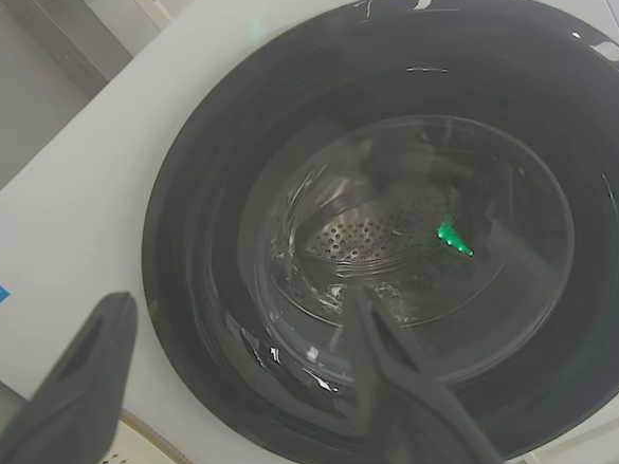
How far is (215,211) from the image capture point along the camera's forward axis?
0.430m

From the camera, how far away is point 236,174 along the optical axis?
1.358 feet

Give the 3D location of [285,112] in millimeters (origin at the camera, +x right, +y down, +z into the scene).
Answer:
(-18, -90, 388)

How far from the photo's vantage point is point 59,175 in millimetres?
425

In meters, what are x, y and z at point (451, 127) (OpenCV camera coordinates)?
(0.114, -0.086, 0.436)

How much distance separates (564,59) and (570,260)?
7.40 inches

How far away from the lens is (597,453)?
5.380ft

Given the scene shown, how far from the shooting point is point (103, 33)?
3.122 ft

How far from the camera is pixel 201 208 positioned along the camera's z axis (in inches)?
16.60

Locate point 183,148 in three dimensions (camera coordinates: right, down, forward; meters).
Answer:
(-0.096, -0.064, 0.391)

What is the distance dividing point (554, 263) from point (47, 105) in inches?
31.61

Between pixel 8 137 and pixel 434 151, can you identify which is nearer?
pixel 434 151

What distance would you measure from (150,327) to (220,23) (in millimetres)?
297

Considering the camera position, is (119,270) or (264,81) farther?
(119,270)

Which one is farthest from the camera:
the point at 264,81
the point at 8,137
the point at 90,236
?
the point at 8,137

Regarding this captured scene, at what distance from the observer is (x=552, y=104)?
0.396 meters

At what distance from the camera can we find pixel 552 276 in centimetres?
49.8

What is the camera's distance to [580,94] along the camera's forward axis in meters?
0.387

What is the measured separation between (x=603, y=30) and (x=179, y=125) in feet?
1.060

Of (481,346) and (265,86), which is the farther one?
(481,346)

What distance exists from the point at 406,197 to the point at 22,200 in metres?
0.346

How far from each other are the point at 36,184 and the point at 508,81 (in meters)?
0.386

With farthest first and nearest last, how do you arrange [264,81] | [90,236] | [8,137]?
[8,137] > [90,236] > [264,81]
